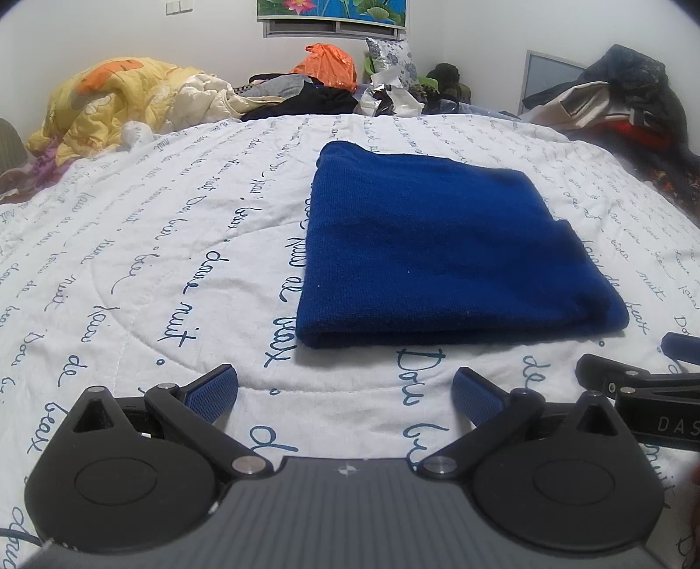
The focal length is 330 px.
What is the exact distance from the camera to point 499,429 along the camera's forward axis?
0.071m

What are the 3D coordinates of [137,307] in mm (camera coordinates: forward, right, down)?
(185, -138, 9)

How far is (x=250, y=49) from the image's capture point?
1.694 m

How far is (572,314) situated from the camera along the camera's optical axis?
0.529 feet

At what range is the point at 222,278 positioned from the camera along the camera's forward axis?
20.9cm

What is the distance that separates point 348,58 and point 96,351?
67.08 inches

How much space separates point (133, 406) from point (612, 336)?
0.849 ft

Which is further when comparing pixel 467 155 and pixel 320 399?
pixel 467 155

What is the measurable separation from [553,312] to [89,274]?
34.3cm

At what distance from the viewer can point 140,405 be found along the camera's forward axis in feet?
0.269

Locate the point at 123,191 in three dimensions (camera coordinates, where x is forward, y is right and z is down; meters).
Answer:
(0.349, -0.298, -0.140)

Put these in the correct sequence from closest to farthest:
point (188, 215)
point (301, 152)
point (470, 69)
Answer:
point (188, 215)
point (301, 152)
point (470, 69)

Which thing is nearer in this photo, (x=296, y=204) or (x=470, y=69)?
(x=296, y=204)

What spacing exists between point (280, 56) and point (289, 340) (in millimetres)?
2411

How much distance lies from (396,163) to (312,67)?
1387 millimetres

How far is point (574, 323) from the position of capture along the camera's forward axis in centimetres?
16.5

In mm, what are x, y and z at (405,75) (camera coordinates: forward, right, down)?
(2120, 481, -1735)

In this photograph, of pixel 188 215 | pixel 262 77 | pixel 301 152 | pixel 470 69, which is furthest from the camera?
pixel 470 69

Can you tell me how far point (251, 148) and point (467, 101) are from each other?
2709 mm

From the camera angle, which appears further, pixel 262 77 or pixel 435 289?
pixel 262 77

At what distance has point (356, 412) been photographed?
0.451ft

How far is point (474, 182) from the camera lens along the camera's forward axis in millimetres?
284

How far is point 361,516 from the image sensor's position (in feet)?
0.152
